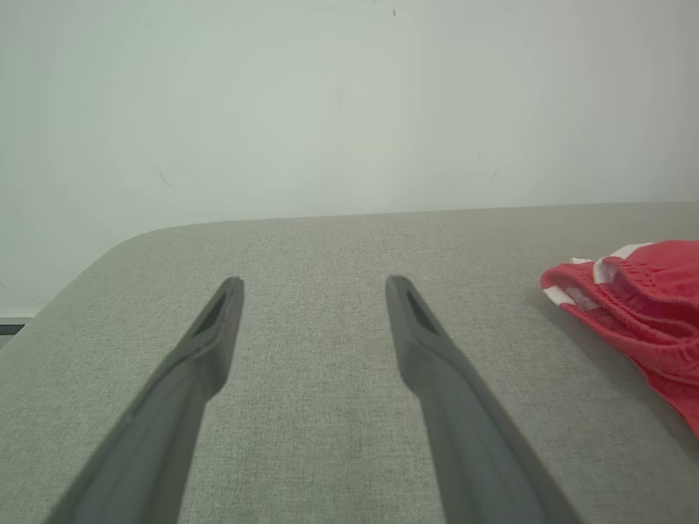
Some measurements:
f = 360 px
[request] camera to pixel <571, 292> distance pls
Use a full sentence.
[reply] From the viewpoint of this photo, pixel <571, 292> is 274 millimeters away.
[request] For pixel <218, 327> and pixel <524, 162>, which is farther from the camera? Use a full sentence.
[reply] Of the two, pixel <218, 327> and pixel <524, 162>, the farther is pixel <524, 162>.
[request] What's the camera's distance to pixel <61, 111>? Use a full sentence.
[reply] The image puts pixel <61, 111> at a depth of 552 millimeters.
[request] which of pixel <216, 440> and pixel <351, 288> does the camera see from farther away
Use a full sentence.
[reply] Of pixel <216, 440> and pixel <351, 288>, the camera is farther from pixel <351, 288>.
[request] What depth does the camera see pixel <670, 302> at? Use a full sentence.
[reply] In this image, the depth of pixel <670, 302> is roughly 226 millimeters.
[request] Tell me the distance between pixel <524, 162> and pixel <670, 302>. Use a full sentence.
[reply] The actual distance between pixel <524, 162> and pixel <670, 302> is close to 479 millimeters.
